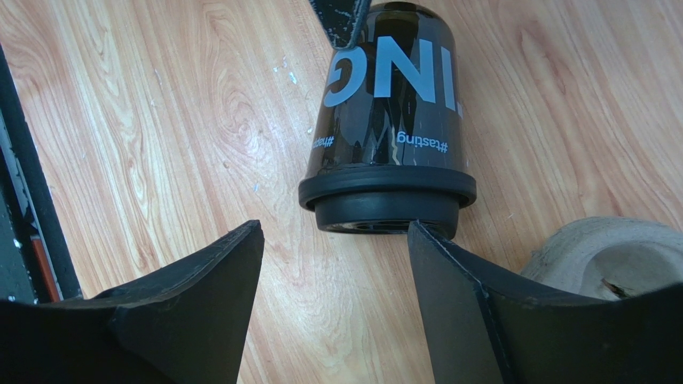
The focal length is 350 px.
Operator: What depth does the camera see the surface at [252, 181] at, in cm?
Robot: 23.9 centimeters.
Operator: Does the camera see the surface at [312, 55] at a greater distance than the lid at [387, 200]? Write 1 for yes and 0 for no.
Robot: 1
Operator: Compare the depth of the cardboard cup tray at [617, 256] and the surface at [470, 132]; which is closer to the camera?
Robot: The cardboard cup tray at [617, 256].
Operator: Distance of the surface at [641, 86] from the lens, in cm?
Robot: 20.3 centimeters.
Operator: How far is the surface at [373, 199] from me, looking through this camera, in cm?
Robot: 14.6 centimeters.
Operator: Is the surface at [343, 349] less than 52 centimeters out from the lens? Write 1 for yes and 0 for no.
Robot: 1
